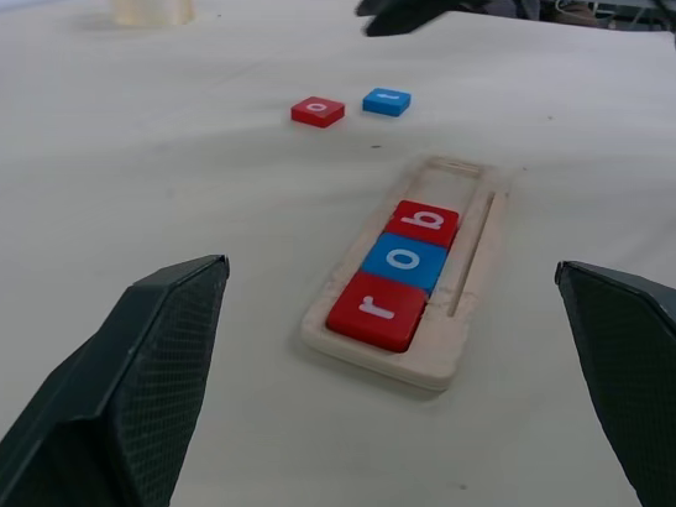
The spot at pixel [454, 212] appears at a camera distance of 9 in.
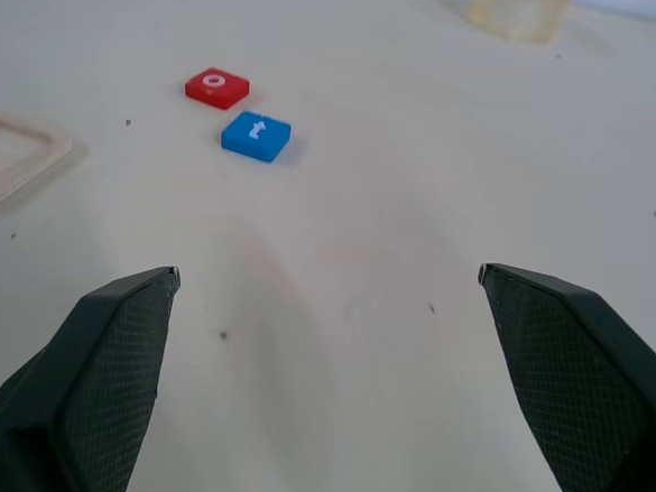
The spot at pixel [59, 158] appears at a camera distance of 9 in.
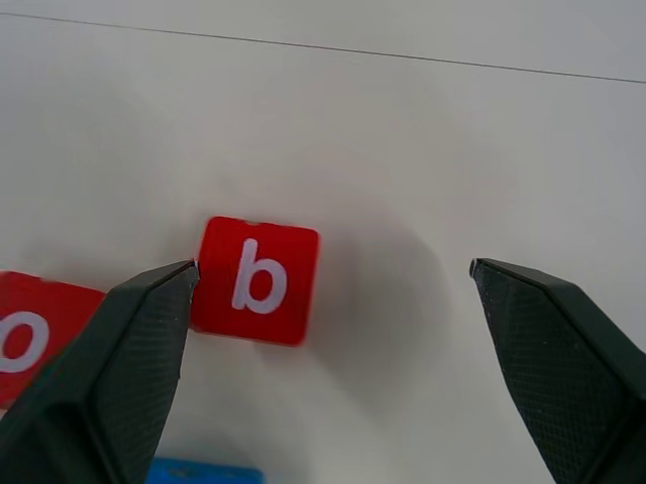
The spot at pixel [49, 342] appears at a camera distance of 4 in.
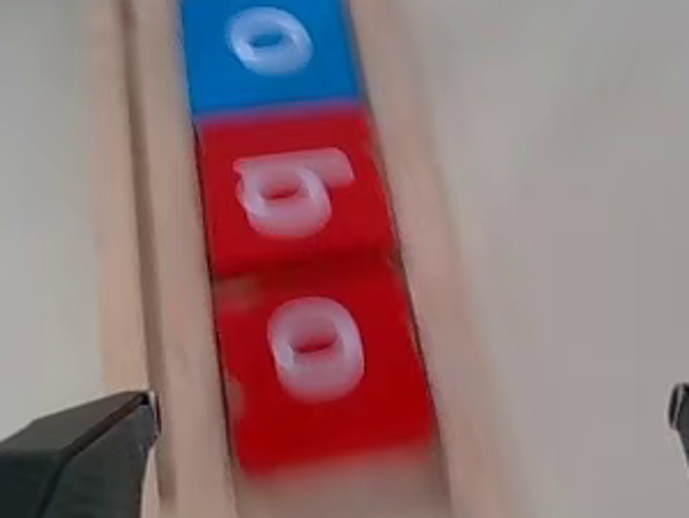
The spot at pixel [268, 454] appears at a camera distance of 6 in.
